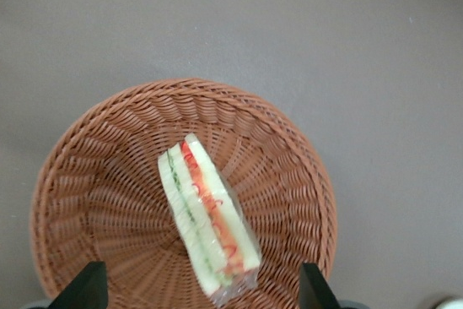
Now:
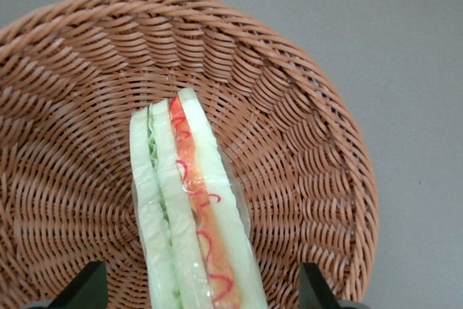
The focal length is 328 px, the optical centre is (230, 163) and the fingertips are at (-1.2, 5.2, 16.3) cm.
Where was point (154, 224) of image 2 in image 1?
[186, 224]
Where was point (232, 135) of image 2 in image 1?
[227, 157]
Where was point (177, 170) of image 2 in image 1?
[194, 189]
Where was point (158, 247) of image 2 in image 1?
[191, 237]
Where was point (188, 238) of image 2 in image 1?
[207, 228]
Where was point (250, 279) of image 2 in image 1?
[246, 244]
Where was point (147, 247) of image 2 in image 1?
[184, 239]
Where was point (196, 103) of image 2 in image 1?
[197, 143]
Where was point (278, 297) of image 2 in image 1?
[283, 262]
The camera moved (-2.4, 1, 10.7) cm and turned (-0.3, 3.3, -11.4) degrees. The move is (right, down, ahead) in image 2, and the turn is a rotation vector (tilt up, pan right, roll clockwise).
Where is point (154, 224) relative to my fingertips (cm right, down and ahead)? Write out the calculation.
In image 1: (186, 224)
Lens distortion: small, but the parallax is too slight for a reliable depth
Depth by eye: about 16.0 cm
Right of the camera = (x - centre x) * depth / focal length = (154 - 230) * 16.0 / 328 = -3.7 cm
Down from the camera = (y - centre y) * depth / focal length = (224 - 163) * 16.0 / 328 = 3.0 cm
From the fingertips = (right, down, depth) - fingertips = (-3.7, 3.0, 16.0) - (-1.2, 5.2, 16.3) = (-2.5, -2.2, -0.3) cm
Between the fingers? no
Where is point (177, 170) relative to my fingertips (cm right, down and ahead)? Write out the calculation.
In image 1: (194, 189)
Lens distortion: small
With the camera's turn undone = (194, 189) rotated by (0.3, -3.3, 11.4) degrees = (171, 178)
Shift in y = 178 - 170 = 8 px, too small to triangulate
Depth by eye: about 17.3 cm
Right of the camera = (x - centre x) * depth / focal length = (177 - 230) * 17.3 / 328 = -2.8 cm
Down from the camera = (y - centre y) * depth / focal length = (170 - 163) * 17.3 / 328 = 0.4 cm
From the fingertips = (right, down, depth) - fingertips = (-2.8, 0.4, 17.3) - (-1.2, 5.2, 16.3) = (-1.6, -4.8, 1.0) cm
Between the fingers? no
